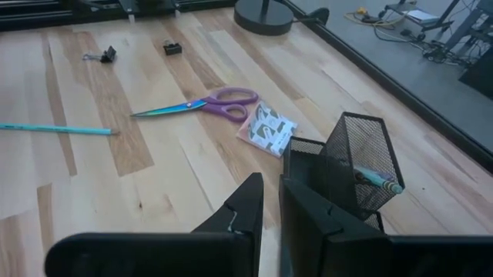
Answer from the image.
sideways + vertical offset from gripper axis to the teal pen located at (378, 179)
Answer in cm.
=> Move 11.3 centimeters right and 6.2 centimeters down.
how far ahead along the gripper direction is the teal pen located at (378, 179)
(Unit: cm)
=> 11.2 centimeters in the pointing direction.
